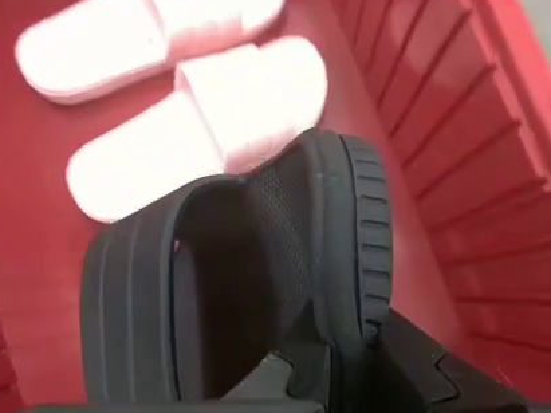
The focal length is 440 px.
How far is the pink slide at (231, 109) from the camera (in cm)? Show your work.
True size ~ 24.3 cm
Edges: (67, 172), (325, 74)
Size in pixels = sqrt((325 - 67)**2 + (172 - 74)**2) = 276 px
Distance from the camera = focal length * true size / size in pixels = 440 * 24.3 / 276 = 38.7 cm
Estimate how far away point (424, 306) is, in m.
0.391
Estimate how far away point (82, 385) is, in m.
0.376
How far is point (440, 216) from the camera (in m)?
0.353
